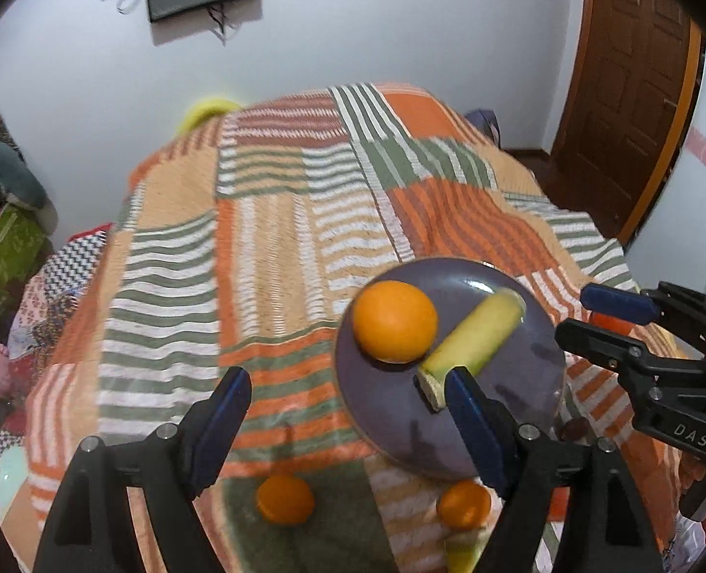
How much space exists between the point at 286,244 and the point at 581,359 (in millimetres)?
326

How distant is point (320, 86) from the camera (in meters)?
1.034

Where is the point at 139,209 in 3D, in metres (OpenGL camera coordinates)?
(-0.290, 0.106, -0.322)

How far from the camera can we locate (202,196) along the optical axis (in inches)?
13.23

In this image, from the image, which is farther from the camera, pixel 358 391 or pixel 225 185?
pixel 225 185

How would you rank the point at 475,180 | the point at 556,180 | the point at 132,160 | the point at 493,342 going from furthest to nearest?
1. the point at 556,180
2. the point at 132,160
3. the point at 475,180
4. the point at 493,342

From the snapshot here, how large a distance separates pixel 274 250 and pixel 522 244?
277mm

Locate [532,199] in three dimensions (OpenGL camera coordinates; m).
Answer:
(0.303, 0.148, -0.427)

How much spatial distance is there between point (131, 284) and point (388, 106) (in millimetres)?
522

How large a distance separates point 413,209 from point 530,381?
0.225 metres

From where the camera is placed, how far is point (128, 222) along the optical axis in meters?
0.308

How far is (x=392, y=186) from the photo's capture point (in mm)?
376

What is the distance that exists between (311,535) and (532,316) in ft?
0.819

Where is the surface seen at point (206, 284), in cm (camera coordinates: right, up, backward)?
(-15.1, 0.3, -28.4)

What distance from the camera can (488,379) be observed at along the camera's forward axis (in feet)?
0.706

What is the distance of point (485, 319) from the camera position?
213mm

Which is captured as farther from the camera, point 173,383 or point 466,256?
point 466,256

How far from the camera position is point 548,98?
139.7 centimetres

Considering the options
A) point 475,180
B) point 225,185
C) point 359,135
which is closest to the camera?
point 225,185

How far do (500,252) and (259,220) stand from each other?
271 millimetres

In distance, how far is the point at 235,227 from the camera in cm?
31.6

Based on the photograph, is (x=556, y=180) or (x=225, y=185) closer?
(x=225, y=185)

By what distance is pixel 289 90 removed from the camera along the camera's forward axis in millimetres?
998
